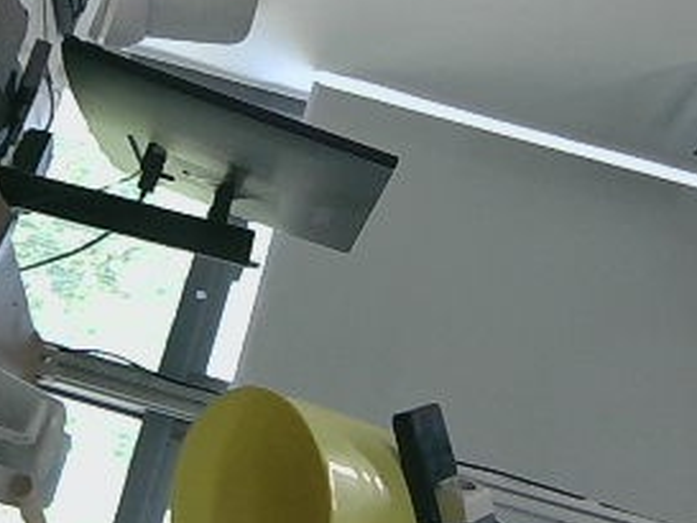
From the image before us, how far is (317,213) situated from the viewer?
1.285 meters

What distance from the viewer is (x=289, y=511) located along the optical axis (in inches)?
18.05

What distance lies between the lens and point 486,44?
109.03 inches

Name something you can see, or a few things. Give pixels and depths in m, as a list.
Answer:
- cup [294,519]: 0.459 m

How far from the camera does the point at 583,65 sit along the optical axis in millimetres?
2755

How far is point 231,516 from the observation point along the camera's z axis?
455mm

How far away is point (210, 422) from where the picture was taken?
1.466 feet

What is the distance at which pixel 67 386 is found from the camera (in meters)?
1.444
